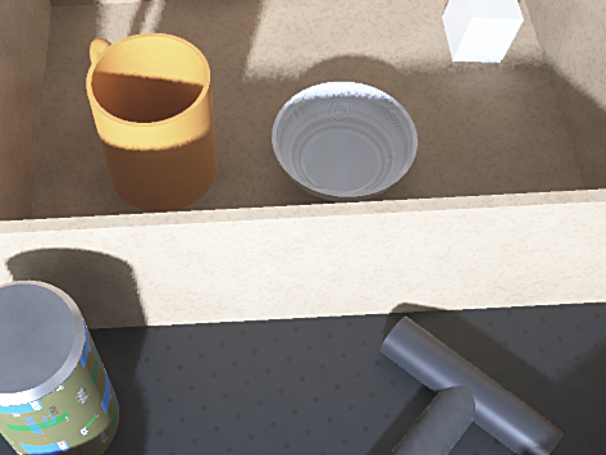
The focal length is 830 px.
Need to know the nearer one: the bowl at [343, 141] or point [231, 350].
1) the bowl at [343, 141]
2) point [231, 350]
2)
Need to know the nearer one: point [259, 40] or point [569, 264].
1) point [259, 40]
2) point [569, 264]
2)
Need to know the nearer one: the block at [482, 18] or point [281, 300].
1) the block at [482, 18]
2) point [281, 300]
2)
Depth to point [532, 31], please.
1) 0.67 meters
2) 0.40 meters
1)
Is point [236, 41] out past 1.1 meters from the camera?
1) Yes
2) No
2)
